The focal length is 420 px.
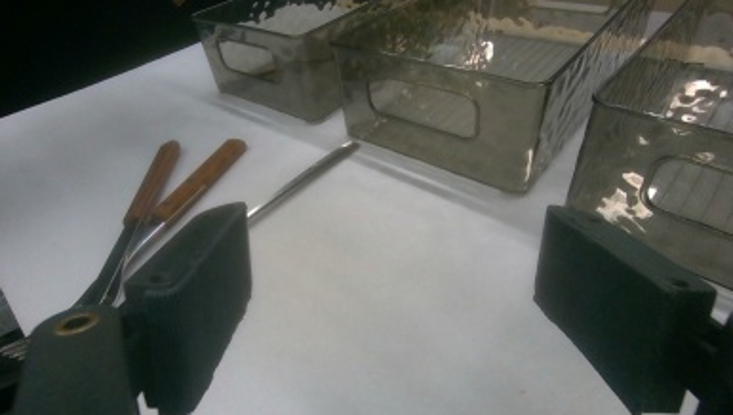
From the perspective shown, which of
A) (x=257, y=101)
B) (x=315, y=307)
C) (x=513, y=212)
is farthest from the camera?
(x=257, y=101)

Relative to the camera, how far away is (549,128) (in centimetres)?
24.7

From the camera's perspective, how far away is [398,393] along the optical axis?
0.179 meters

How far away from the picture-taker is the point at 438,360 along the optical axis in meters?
0.188

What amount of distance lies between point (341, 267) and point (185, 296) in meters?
0.172

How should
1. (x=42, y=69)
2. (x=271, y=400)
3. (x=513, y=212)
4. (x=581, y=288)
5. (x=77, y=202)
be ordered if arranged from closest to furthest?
(x=581, y=288) < (x=271, y=400) < (x=513, y=212) < (x=77, y=202) < (x=42, y=69)

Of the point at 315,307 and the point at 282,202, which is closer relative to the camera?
the point at 315,307

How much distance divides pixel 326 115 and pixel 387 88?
0.085 meters

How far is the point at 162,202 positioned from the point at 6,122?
29.5 centimetres

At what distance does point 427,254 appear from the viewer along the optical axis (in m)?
0.236

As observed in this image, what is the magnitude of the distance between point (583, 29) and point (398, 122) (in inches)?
10.34

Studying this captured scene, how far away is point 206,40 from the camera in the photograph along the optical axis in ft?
1.267

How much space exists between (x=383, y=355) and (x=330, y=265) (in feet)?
0.206

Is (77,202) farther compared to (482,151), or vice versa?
(77,202)

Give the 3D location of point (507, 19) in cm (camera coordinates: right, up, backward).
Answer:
(15.4, 20.6, -45.3)

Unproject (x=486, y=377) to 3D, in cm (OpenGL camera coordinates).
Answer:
(5.2, -7.4, -18.1)

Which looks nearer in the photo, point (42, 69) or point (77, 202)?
point (77, 202)

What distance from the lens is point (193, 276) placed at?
0.067 meters

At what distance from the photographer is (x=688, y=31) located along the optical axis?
321 mm

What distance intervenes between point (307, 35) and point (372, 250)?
174mm

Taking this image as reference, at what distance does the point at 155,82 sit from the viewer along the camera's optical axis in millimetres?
464

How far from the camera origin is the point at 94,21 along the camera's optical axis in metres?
0.587

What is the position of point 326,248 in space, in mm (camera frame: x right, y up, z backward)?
(-24, -24, -246)
